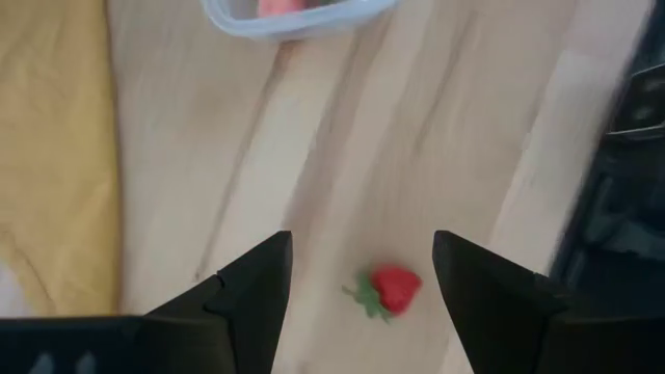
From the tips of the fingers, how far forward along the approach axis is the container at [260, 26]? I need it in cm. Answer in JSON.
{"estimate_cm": 12.2}
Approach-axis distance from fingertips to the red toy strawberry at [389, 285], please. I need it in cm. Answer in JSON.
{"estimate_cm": 8.3}
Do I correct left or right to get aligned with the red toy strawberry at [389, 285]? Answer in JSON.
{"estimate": "right"}
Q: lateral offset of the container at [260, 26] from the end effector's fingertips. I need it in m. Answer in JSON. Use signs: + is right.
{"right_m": -0.055}
